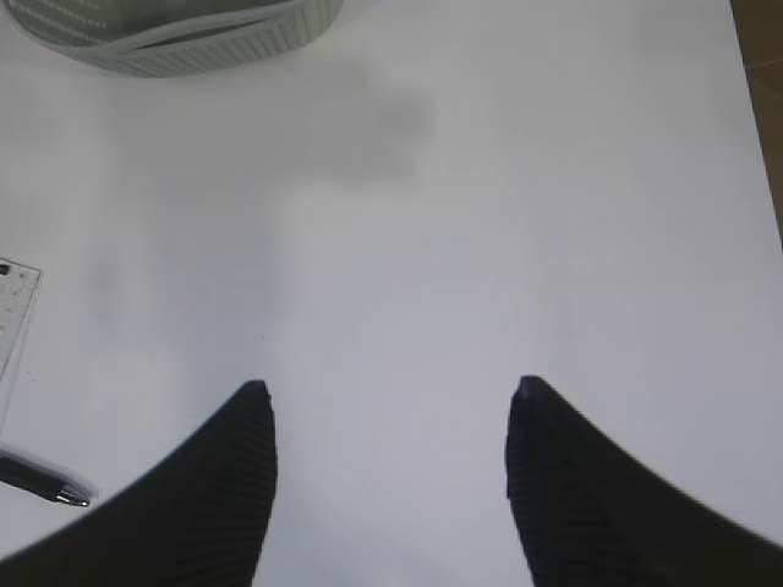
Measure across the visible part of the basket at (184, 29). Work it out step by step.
Actual size ≈ 12.2 cm
Opposite edges: (36, 38), (316, 38)
Apparent size = 316 - 36 = 280 px
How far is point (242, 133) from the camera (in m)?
0.33
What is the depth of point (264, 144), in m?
0.33
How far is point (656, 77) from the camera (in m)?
0.33
